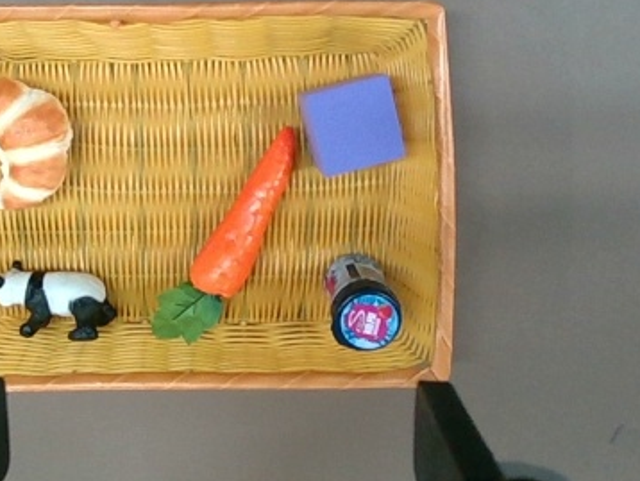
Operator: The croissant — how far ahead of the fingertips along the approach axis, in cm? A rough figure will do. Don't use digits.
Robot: Thirty-four centimetres.
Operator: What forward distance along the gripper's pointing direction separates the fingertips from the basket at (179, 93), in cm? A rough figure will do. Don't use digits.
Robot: Thirty-nine centimetres.
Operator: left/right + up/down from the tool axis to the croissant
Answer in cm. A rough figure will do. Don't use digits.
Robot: Left: sixteen centimetres; up: six centimetres.
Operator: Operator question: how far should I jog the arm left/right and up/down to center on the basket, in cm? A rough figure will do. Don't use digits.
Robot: Left: five centimetres; up: eight centimetres.
